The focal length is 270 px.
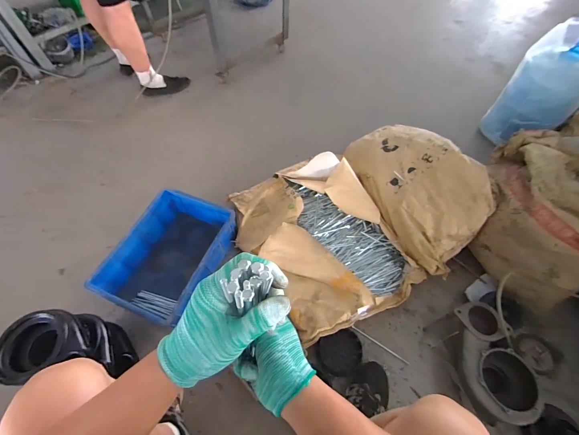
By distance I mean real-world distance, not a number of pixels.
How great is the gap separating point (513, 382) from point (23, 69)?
8.227 ft

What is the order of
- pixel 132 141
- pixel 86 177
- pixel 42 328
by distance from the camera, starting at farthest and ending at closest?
1. pixel 132 141
2. pixel 86 177
3. pixel 42 328

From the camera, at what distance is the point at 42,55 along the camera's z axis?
1468 mm

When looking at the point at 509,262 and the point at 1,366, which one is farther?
the point at 509,262

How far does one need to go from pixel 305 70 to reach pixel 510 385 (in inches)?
68.59

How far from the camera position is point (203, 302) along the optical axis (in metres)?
0.245

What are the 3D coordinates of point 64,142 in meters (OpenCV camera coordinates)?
(-1.086, -0.361, 1.284)

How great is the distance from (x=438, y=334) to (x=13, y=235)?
156.4 cm

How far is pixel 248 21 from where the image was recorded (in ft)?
6.575

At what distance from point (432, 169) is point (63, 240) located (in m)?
1.381

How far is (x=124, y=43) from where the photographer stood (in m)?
1.194

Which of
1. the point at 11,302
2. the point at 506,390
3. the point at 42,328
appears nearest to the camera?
the point at 42,328

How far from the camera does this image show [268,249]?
885 mm

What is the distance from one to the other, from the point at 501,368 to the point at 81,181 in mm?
1652

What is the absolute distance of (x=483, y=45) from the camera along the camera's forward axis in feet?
5.819

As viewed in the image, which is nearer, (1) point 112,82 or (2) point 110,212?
(2) point 110,212

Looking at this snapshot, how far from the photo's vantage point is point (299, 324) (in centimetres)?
79.5

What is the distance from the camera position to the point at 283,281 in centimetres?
25.2

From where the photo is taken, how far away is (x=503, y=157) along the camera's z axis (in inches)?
38.30

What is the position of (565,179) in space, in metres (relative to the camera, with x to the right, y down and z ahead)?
(0.842, -0.115, 0.811)

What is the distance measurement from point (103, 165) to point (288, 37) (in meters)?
1.272

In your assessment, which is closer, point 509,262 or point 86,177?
point 509,262

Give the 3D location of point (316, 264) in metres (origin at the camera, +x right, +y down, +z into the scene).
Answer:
(0.084, 0.148, 0.842)
